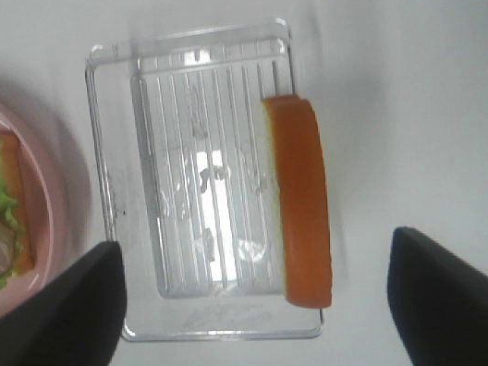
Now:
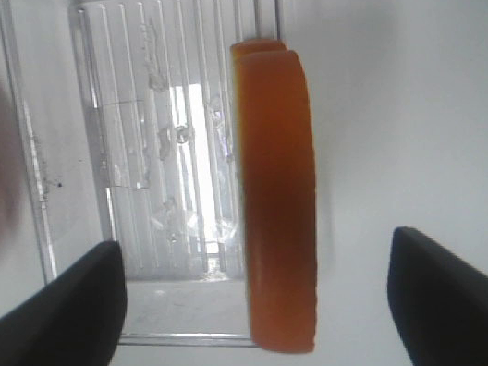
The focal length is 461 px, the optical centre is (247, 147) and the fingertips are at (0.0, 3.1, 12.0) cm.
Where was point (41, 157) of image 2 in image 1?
[112, 189]
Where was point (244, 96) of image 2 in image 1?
[275, 127]
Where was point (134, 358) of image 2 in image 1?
[183, 352]
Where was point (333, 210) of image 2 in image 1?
[344, 236]
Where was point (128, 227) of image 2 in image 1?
[174, 250]
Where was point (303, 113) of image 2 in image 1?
[315, 137]
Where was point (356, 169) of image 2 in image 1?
[361, 200]
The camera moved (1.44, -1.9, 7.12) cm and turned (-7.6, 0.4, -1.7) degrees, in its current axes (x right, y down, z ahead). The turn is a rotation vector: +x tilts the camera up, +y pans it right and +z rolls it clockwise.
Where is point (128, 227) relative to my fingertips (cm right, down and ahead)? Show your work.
Same point in image 1: (174, 250)
Lens distortion: small
Without the rotation = (174, 250) rotated by (7.6, -0.4, 1.7) degrees = (170, 185)
Parallax in x = 170 - 128 = 42 px
Pixels from centre = 170 - 247 = -77 px
Depth = (focal length * move right - pixels from centre * move ahead) / parallax = (461 * 1.44 - (-77) * 7.12) / 42 = (663.84 - (-548.24)) / 42 = 1212.08 / 42 = 28.9 cm
Right of the camera = (x - centre x) * depth / focal length = (128 - 247) * 28.9 / 461 = -7.5 cm
Down from the camera = (y - centre y) * depth / focal length = (227 - 147) * 28.9 / 461 = 5.0 cm
Offset = (right, down, depth) - fingertips = (-7.5, 5.0, 28.9) - (0.0, 3.1, 12.0) = (-7.5, 1.9, 16.9) cm
Is that point where the fingertips would close? no
